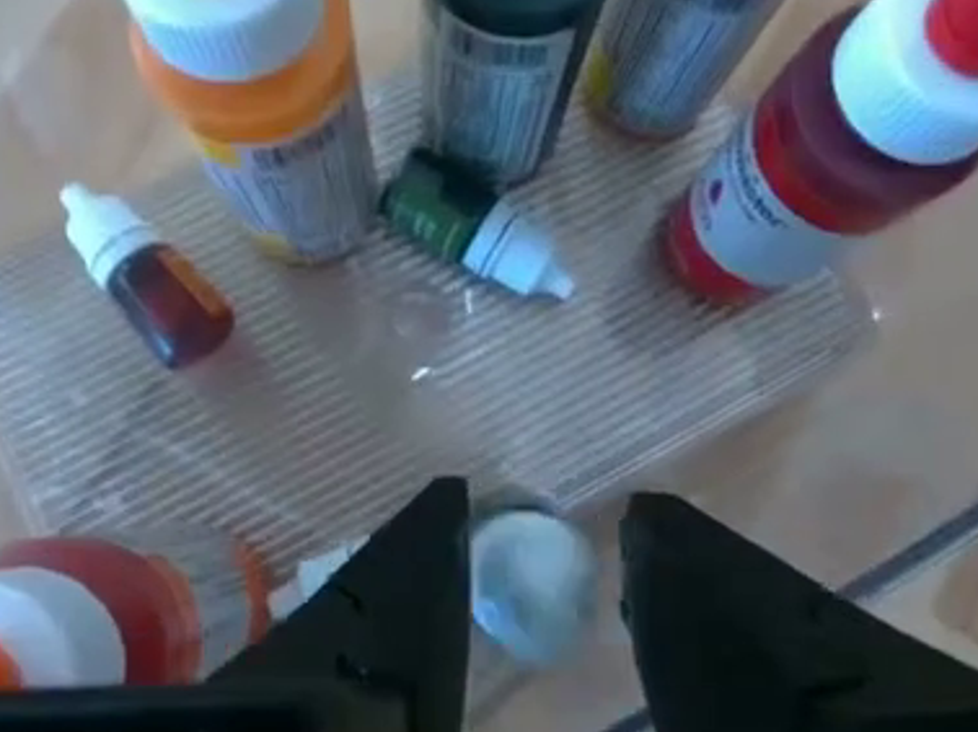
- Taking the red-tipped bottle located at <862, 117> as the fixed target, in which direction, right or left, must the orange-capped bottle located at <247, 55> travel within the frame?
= right
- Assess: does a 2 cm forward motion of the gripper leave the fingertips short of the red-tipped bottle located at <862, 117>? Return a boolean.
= True
